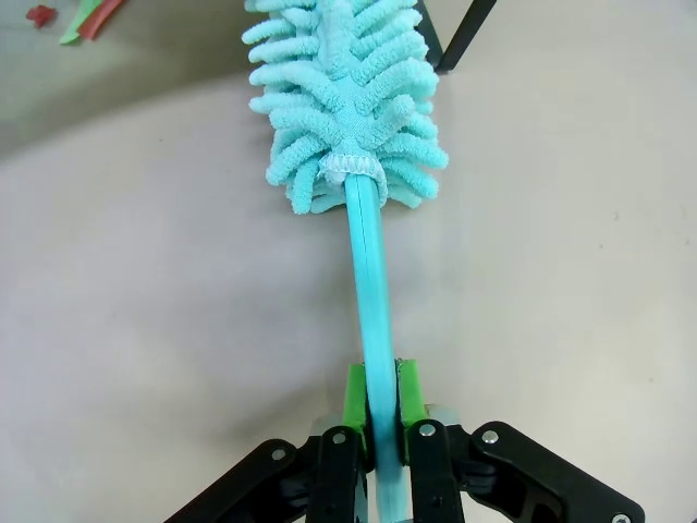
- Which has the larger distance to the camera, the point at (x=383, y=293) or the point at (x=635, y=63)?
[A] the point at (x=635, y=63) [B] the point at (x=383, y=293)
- [A]
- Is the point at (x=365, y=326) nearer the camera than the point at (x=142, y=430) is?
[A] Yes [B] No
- [A]
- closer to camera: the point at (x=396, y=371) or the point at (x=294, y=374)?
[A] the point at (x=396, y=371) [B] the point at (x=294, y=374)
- [A]
